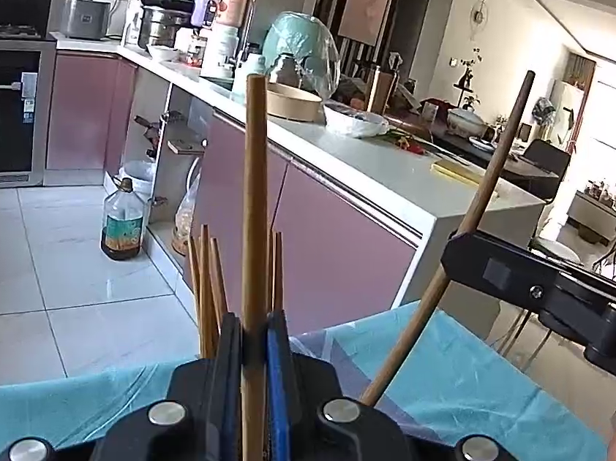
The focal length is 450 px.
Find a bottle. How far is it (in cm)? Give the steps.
Location: (121, 241)
Opposite edges: (120, 259), (127, 177)
Apparent span = sqrt((127 - 120)**2 + (259 - 177)**2) = 82 px
Actual span ~ 34.3 cm
Depth = focal length * actual span / apparent span = 450 * 34.3 / 82 = 188.2 cm
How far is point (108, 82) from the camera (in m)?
2.191
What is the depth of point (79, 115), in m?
2.193
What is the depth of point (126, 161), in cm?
209.9
